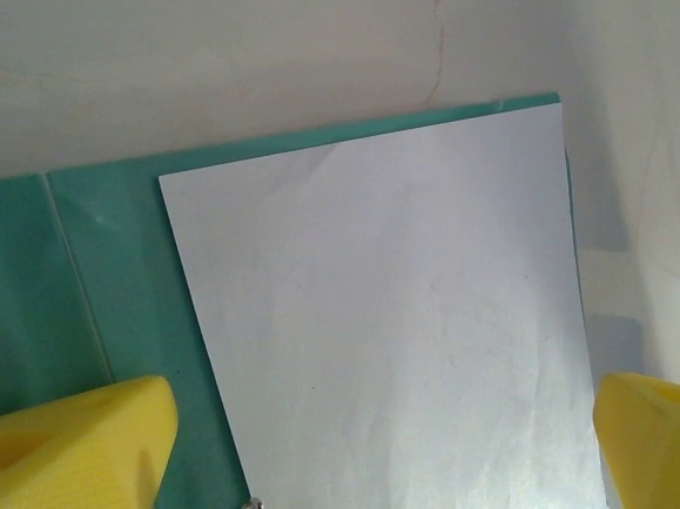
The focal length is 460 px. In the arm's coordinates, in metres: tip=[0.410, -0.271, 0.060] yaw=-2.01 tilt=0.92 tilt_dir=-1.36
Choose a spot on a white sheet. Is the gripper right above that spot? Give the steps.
White sheet: at (388, 321)
Where the gripper would land: (279, 368)
Offset right in the image ≈ 0.041 m
Offset up in the image ≈ 0.007 m
Image right, in the arm's axes = (cos(yaw), sin(yaw)) = (cos(-2.01), sin(-2.01)) = (-0.425, -0.905)
Image up, in the arm's axes = (-sin(yaw), cos(yaw)) = (0.905, -0.425)
Move = offset right × image right + offset up × image up = 0.041 × (-0.425, -0.905) + 0.007 × (0.905, -0.425) = (-0.011, -0.040) m
Goal = tip + move = (0.410, -0.271) + (-0.011, -0.040) = (0.399, -0.311) m
Distance to move = √((-0.011)² + (-0.040)²) = 0.041 m
Lined up (within 0.02 m)? 0.041 ≥ 0.02, so no
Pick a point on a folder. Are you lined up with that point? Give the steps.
Folder: at (118, 251)
Where the gripper would land: (279, 368)
Offset right in the image ≈ -0.040 m
Offset up in the image ≈ 0.030 m
Image right, in the arm's axes = (cos(yaw), sin(yaw)) = (cos(-2.01), sin(-2.01)) = (-0.425, -0.905)
Image up, in the arm's axes = (-sin(yaw), cos(yaw)) = (0.905, -0.425)
Move = offset right × image right + offset up × image up = -0.040 × (-0.425, -0.905) + 0.030 × (0.905, -0.425) = (0.044, 0.023) m
Goal = tip + move = (0.410, -0.271) + (0.044, 0.023) = (0.454, -0.248) m
Distance to move = √(0.044² + 0.023²) = 0.050 m
Lined up (within 0.02 m)? 0.050 ≥ 0.02, so no
